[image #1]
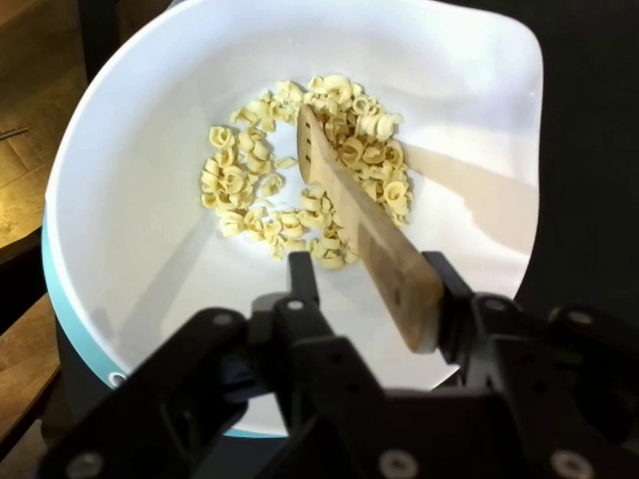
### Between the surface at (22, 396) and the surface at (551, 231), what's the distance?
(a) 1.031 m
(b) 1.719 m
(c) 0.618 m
b

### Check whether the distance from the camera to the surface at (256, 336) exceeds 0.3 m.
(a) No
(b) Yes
a

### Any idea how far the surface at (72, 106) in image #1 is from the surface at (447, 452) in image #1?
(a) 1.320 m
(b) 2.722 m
a

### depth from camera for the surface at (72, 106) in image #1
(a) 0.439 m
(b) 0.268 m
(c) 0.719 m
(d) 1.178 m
d

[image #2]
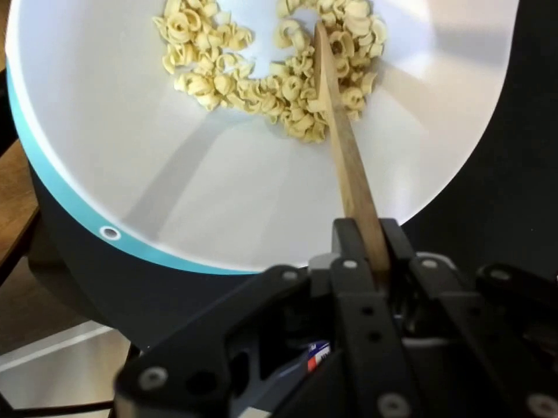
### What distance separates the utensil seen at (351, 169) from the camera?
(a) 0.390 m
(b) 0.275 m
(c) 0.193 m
c

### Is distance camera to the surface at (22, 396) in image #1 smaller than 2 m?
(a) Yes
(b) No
a

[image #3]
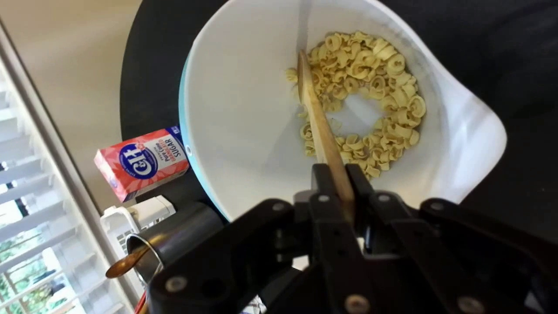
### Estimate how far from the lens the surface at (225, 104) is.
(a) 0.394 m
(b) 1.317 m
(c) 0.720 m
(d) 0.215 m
a

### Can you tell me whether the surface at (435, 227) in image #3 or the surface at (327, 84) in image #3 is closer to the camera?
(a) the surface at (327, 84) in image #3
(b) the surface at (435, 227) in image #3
b

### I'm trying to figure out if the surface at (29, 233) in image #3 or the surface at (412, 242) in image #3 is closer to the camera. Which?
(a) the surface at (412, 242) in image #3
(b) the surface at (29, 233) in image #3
a

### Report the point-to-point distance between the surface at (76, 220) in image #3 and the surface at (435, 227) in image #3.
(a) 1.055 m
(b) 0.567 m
a

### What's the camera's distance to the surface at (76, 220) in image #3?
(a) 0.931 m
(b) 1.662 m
a

